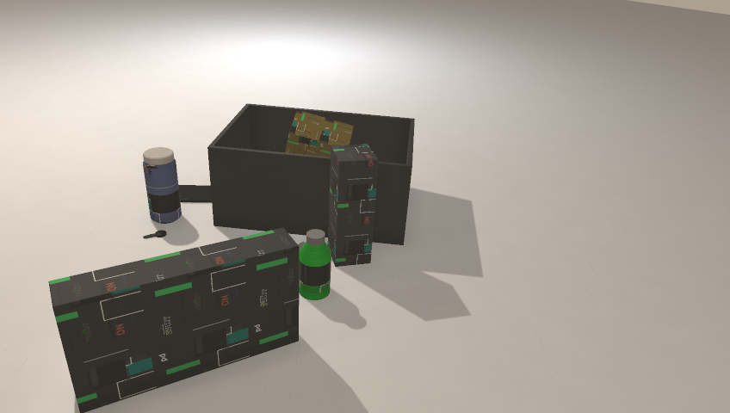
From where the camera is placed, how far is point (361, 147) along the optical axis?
983 millimetres

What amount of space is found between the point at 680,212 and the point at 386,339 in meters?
0.846

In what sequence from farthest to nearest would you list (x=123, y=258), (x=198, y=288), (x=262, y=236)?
(x=123, y=258)
(x=262, y=236)
(x=198, y=288)

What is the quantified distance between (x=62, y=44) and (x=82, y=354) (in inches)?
79.58

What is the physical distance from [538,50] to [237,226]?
209.8 cm

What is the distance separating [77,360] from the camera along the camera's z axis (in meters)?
0.673

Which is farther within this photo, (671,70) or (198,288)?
(671,70)

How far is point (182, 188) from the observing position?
4.058 feet

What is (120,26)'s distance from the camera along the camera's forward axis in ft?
8.643

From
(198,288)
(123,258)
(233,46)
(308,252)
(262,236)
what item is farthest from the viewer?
(233,46)

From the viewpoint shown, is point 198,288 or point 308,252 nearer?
point 198,288

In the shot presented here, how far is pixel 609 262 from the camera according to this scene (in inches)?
43.04

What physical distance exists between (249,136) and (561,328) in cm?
78.0

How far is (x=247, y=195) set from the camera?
1084mm

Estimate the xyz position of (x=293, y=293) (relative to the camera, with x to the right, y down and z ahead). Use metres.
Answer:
(-0.101, 0.124, 0.801)

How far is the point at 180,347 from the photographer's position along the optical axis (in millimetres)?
741

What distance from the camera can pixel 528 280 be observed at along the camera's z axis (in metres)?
1.023

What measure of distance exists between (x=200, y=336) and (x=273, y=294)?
110 mm

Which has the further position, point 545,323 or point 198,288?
point 545,323

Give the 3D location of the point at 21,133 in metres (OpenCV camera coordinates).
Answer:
(-0.897, -0.190, 1.468)

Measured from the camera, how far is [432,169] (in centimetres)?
143.0

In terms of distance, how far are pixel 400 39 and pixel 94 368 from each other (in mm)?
2360

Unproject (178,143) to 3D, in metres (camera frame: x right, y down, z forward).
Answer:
(-0.489, -0.166, 1.476)
